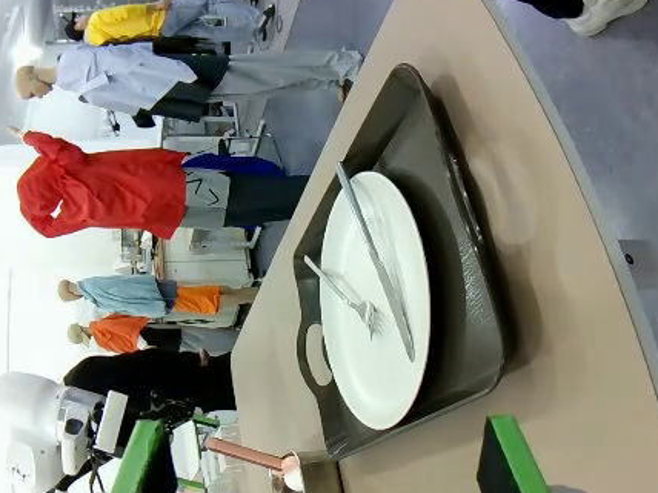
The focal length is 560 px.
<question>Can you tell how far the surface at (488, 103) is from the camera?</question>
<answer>0.403 m</answer>
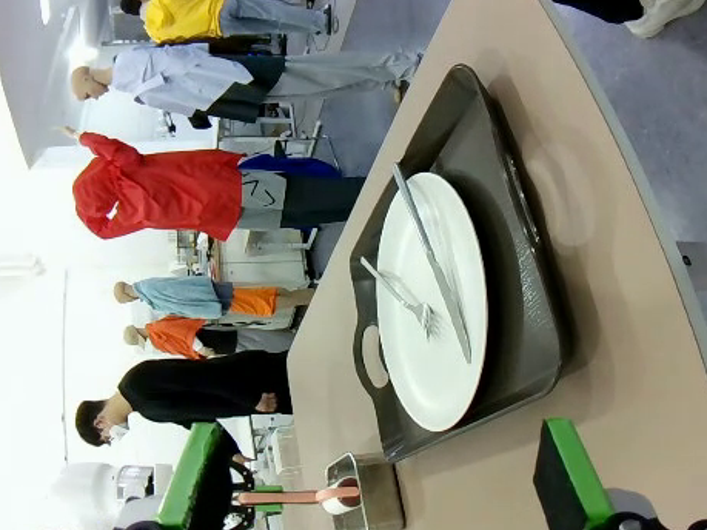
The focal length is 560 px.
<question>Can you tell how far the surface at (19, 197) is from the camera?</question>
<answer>4.283 m</answer>
